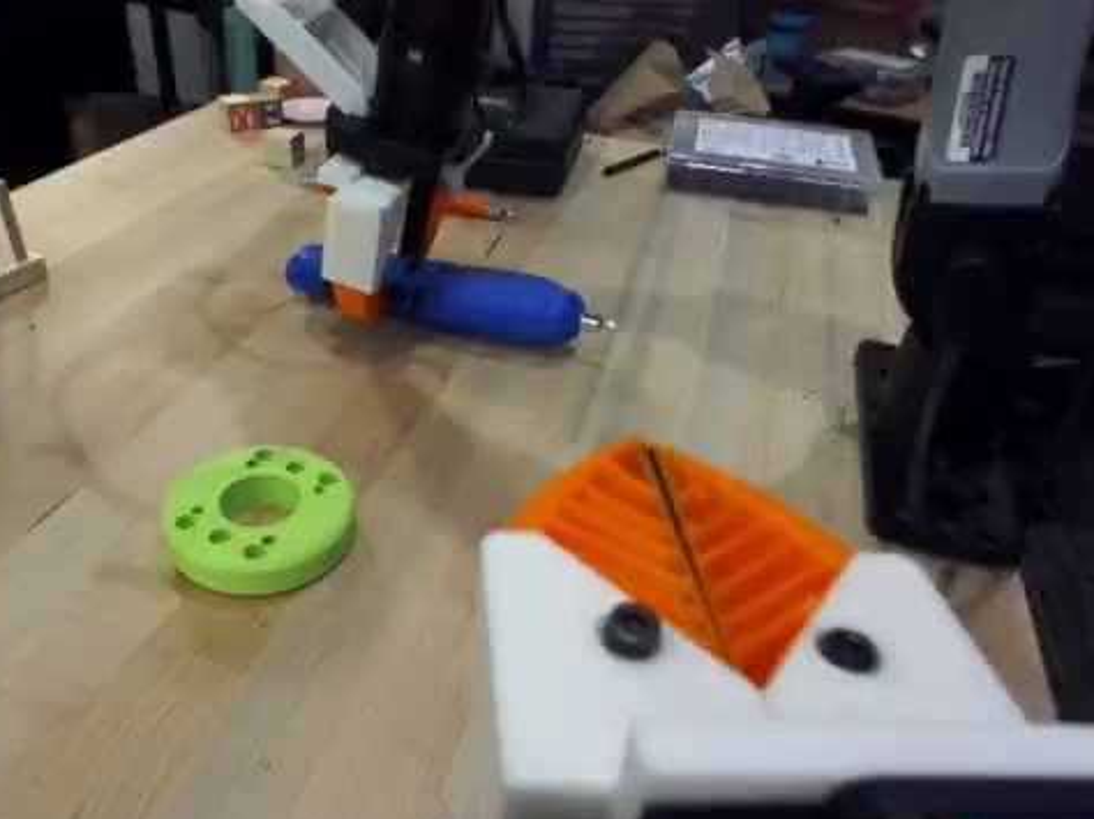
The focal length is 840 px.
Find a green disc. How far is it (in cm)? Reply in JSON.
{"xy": [259, 508], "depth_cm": 41.1}
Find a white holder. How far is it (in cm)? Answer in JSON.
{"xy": [8, 280], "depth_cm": 58.1}
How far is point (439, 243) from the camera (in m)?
0.685
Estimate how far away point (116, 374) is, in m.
0.510
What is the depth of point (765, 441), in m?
0.485
